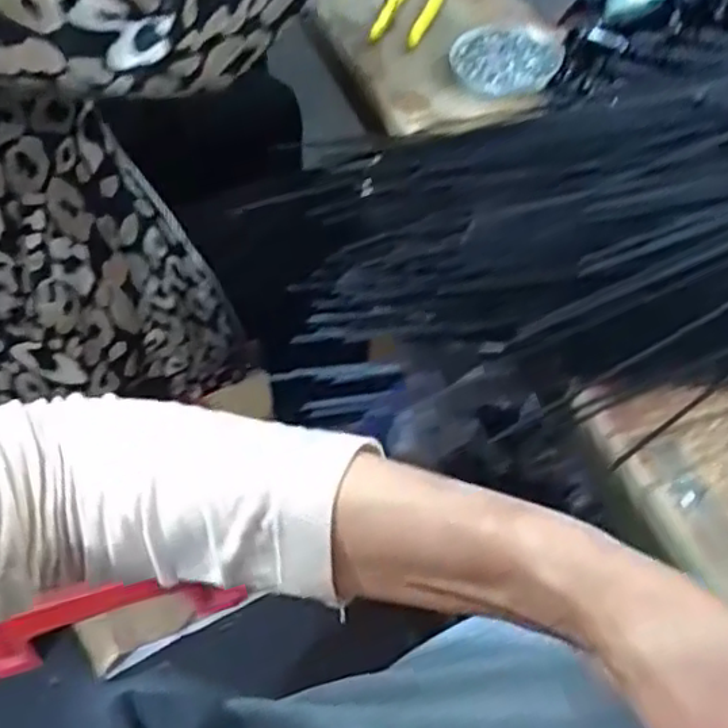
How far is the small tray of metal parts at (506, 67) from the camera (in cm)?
63.8
